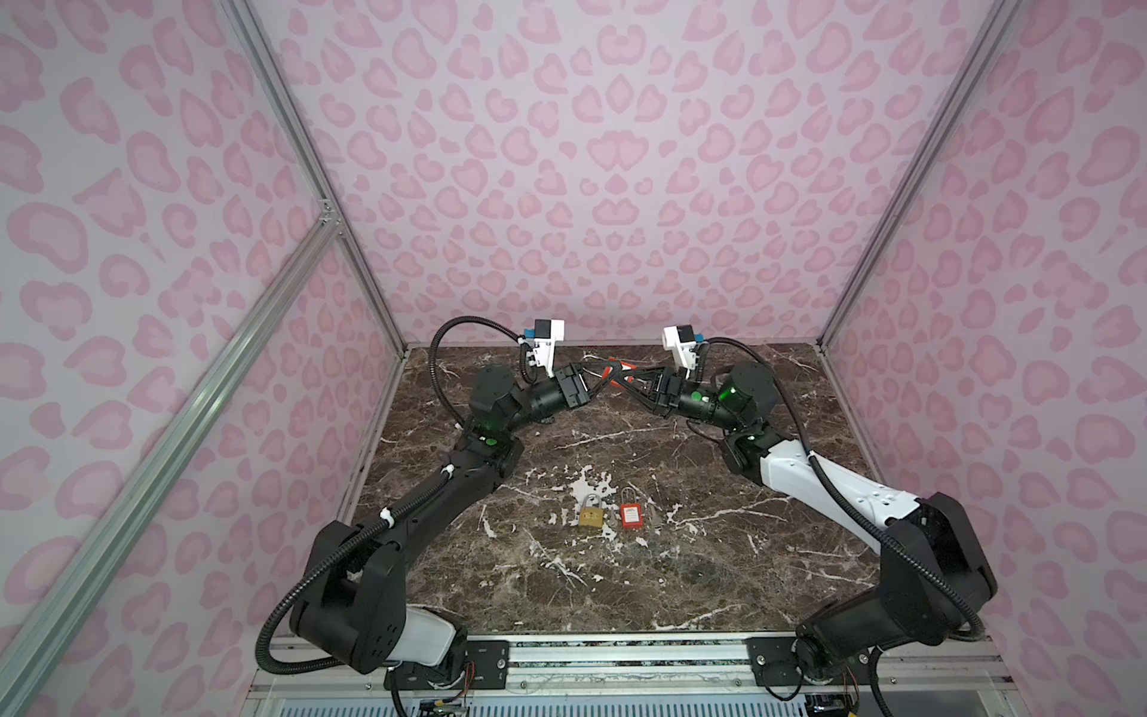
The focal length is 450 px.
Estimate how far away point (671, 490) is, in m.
0.955
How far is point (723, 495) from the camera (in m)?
0.947
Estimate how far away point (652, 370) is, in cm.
68.0
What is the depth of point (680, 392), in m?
0.645
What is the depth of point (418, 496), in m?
0.511
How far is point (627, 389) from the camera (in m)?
0.684
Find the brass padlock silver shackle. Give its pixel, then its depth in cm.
(591, 516), 90.2 cm
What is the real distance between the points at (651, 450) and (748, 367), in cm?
44.5
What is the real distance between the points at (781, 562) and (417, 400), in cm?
89.0
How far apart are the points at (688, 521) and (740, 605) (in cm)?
17.3
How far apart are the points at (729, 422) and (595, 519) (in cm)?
37.6
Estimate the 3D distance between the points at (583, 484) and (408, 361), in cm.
60.4
